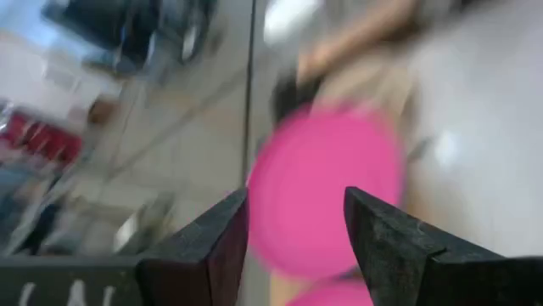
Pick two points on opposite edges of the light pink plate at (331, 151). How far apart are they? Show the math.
True span ~ 17.1 cm
Edges: (320, 278), (328, 112)
Span in pixels = sqrt((328 - 320)**2 + (278 - 112)**2) = 166 px
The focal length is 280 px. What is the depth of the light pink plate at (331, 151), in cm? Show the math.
Depth = focal length * true span / span in pixels = 280 * 17.1 / 166 = 28.8 cm
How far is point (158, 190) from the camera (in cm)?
269.9
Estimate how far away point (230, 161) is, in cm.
207.5
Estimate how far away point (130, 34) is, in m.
3.426
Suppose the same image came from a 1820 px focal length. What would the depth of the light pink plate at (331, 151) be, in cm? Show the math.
Depth = focal length * true span / span in pixels = 1820 * 17.1 / 166 = 187.5 cm
